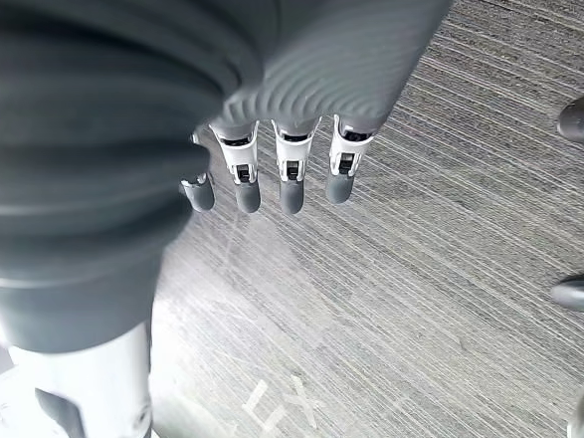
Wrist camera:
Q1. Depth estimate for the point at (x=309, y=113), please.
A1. It's 10.6 centimetres away.

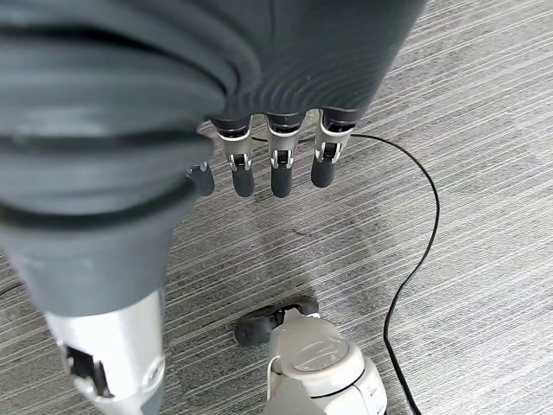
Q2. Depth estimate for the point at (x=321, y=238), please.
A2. It's 58.4 centimetres away.

